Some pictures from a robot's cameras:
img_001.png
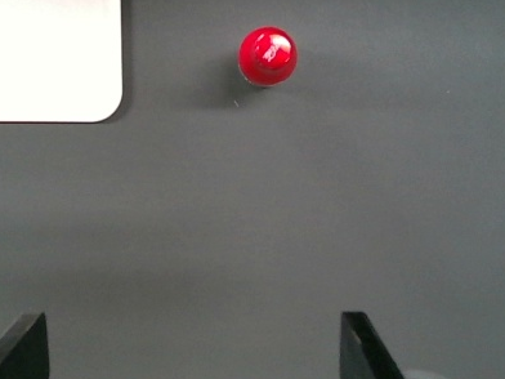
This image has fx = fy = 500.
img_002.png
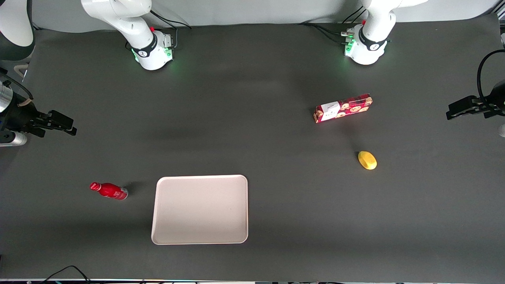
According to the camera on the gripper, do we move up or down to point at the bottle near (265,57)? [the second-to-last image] up
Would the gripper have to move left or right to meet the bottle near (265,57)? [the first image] right
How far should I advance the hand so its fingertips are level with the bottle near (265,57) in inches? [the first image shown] 10.7
